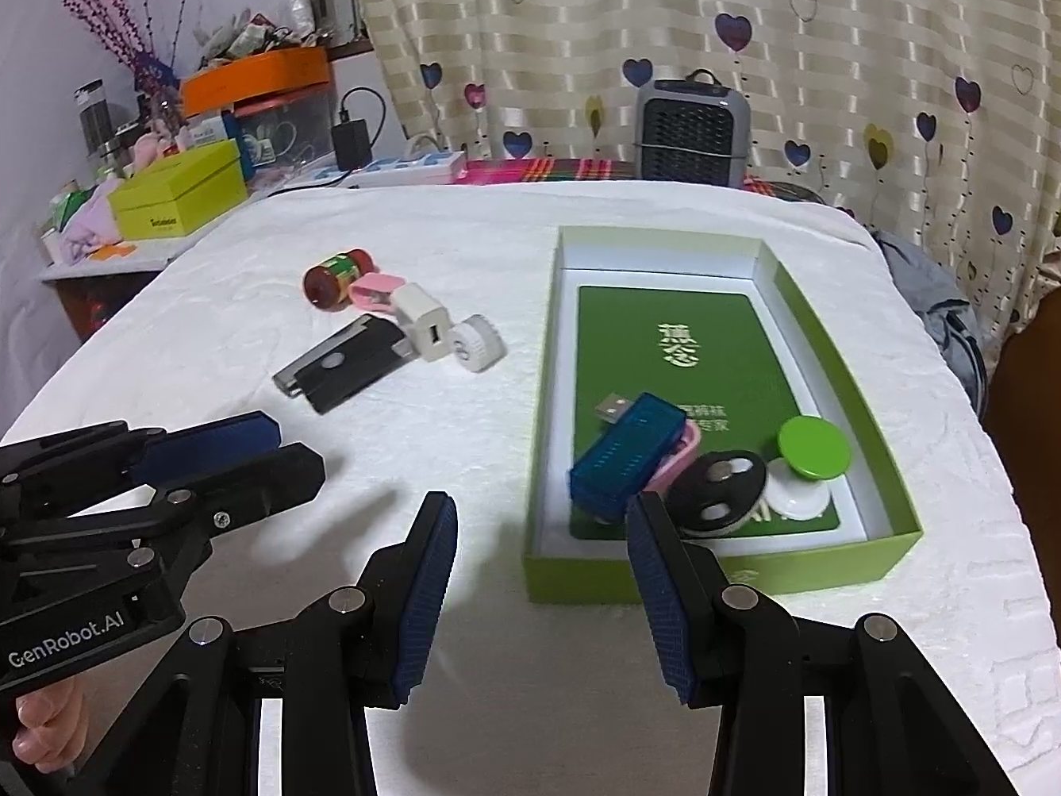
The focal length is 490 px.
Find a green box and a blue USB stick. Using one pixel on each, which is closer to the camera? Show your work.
Green box: at (569, 568), depth ≈ 14.3 cm
Blue USB stick: at (617, 467), depth ≈ 17.0 cm
Depths: 14.3 < 17.0
Answer: green box
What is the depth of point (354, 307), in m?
0.32
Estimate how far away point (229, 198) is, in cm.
61.9
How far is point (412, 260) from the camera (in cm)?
37.0
